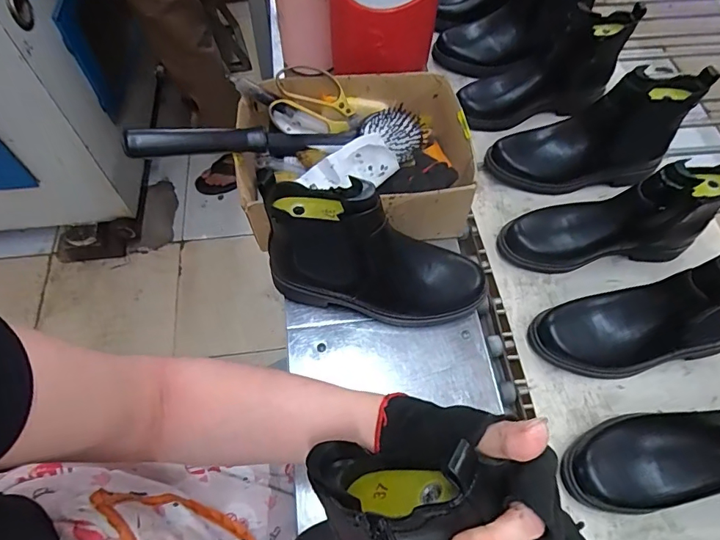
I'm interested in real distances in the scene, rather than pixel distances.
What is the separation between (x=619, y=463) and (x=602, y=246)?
0.835 feet

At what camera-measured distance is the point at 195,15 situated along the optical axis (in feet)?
3.813

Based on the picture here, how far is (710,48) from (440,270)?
2.686ft

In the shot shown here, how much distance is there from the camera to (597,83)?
2.327 ft

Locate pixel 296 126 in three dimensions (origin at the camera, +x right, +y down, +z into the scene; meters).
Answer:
(-0.086, -0.195, 0.626)

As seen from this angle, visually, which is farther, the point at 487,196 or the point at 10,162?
the point at 10,162

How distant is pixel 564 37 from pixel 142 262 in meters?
1.272

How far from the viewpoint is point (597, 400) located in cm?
53.7

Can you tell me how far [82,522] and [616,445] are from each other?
1.597ft

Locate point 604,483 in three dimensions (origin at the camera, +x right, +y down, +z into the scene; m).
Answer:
(0.243, 0.212, 0.458)

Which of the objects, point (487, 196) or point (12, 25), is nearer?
point (487, 196)

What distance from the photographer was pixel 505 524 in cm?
23.0

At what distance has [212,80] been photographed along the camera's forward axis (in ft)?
4.564

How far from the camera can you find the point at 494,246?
2.052 ft

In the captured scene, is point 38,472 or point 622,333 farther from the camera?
point 622,333

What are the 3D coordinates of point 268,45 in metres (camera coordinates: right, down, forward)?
(-0.165, -0.403, 0.828)

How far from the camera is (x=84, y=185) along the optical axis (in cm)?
124.6

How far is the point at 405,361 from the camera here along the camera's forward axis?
21.17 inches

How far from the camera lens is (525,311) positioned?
0.590m

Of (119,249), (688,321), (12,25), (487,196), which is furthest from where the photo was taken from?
(119,249)

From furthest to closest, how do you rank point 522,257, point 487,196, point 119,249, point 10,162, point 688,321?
1. point 119,249
2. point 10,162
3. point 487,196
4. point 522,257
5. point 688,321

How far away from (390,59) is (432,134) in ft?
0.383

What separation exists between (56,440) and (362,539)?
18.1 cm
